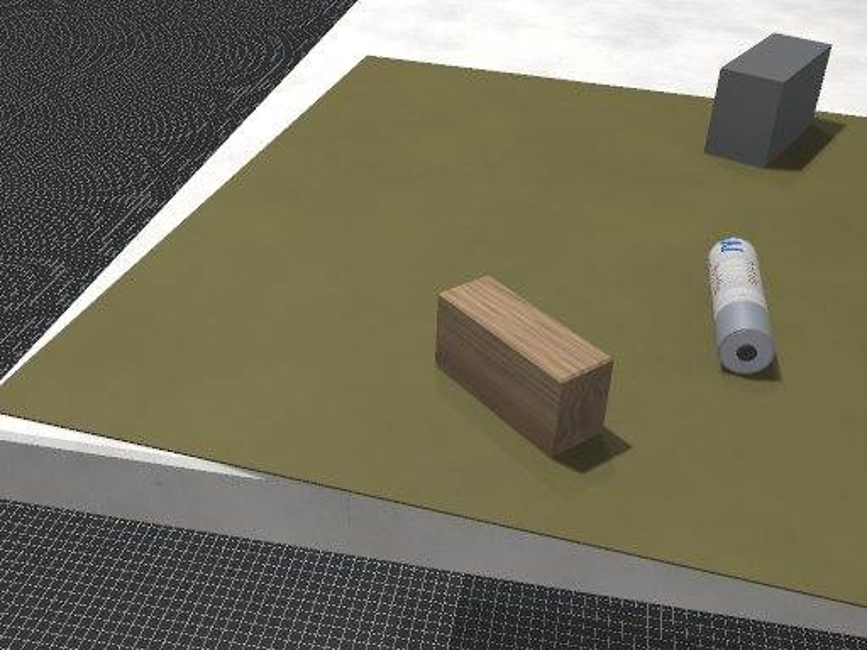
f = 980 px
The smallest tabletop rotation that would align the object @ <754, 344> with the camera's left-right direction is 80 deg.
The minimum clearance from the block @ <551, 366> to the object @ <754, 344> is 5.6 cm.
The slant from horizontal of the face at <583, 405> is 90 deg.
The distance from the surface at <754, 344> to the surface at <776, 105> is 18.2 cm.
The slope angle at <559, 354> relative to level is 0 deg.
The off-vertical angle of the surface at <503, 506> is 90 deg.
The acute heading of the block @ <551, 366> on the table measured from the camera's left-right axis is 53 deg.
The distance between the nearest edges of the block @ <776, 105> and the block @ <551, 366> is 21.2 cm.
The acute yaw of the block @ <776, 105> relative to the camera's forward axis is 34 deg.
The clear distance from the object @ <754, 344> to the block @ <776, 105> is 11.5 cm.
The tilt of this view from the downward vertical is 57 deg.
